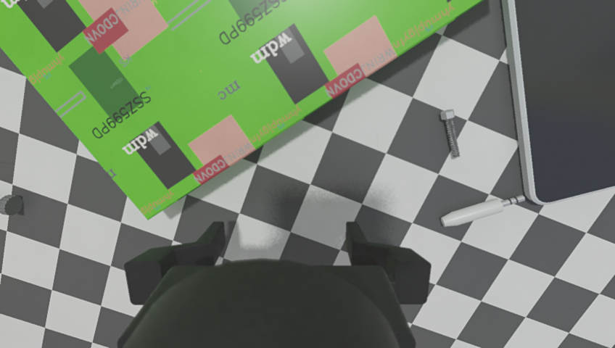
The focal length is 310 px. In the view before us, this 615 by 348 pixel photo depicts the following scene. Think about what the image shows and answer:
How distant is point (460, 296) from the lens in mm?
206

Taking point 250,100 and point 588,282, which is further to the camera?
point 588,282

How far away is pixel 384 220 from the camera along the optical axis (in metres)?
0.192

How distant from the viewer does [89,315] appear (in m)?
0.217

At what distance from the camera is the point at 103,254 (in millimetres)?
203

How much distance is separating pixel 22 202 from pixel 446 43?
0.264m

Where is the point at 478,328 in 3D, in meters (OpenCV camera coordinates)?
(0.116, 0.104, 0.213)

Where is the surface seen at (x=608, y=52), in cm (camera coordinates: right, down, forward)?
(14.9, -6.0, 15.5)

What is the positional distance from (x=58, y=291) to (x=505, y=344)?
307mm

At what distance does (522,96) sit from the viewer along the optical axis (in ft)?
0.533

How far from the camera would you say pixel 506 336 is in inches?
8.44

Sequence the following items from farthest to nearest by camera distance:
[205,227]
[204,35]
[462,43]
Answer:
[205,227] → [462,43] → [204,35]

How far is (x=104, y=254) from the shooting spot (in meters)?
0.203

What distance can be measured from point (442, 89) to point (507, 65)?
1.37 inches

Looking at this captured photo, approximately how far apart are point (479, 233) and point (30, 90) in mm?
274

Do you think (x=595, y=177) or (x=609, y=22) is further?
(x=595, y=177)

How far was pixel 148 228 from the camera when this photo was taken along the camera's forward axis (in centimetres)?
19.7
